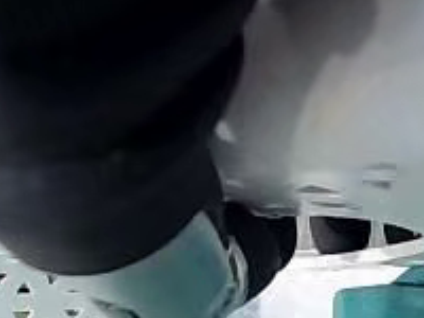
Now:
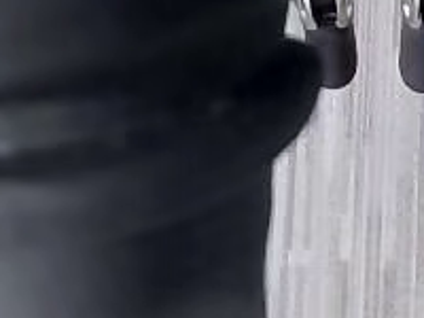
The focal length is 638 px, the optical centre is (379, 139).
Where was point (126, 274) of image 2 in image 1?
on the gripper
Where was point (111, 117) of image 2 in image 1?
on the gripper
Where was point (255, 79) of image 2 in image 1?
on the gripper
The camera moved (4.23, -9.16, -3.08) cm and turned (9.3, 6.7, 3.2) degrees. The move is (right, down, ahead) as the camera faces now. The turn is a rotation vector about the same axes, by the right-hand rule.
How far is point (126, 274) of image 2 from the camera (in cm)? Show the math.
Same point in image 1: it moves with the camera, so can't triangulate
Depth: about 6.3 cm
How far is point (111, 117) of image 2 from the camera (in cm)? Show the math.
Same point in image 1: it moves with the camera, so can't triangulate
Depth: about 5.5 cm
